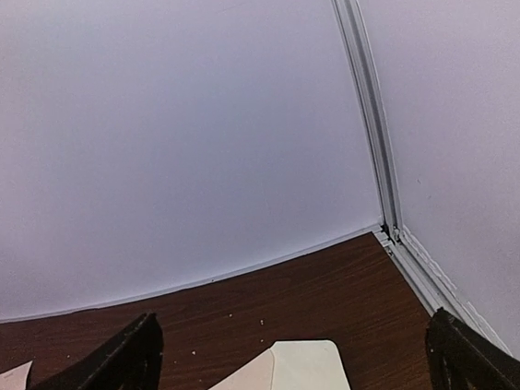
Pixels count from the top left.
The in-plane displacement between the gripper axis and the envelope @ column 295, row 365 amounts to 0.5 cm to the right and 26.7 cm down.
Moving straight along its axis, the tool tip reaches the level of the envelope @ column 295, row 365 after 14.6 cm.
